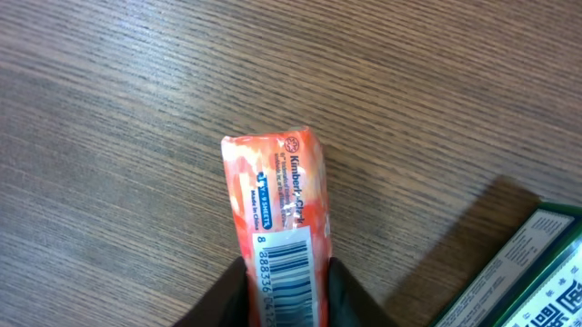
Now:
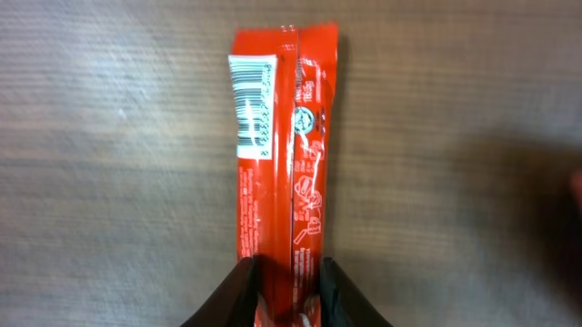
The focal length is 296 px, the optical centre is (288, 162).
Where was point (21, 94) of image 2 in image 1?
out of view
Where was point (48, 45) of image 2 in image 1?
out of view
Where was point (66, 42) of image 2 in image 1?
out of view
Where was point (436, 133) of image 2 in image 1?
[179, 88]
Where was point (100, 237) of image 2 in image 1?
out of view
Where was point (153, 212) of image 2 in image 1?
out of view
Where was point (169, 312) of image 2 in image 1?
out of view
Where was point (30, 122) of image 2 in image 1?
out of view
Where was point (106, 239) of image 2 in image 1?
out of view
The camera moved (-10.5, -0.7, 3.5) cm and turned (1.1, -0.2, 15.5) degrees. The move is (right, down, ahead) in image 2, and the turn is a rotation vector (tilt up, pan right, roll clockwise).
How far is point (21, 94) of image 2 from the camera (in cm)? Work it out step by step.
In image 1: out of view, so can't triangulate
Depth ≈ 10.7 cm
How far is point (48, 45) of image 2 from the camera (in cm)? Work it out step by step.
In image 1: out of view, so can't triangulate
Depth ≈ 10.5 cm
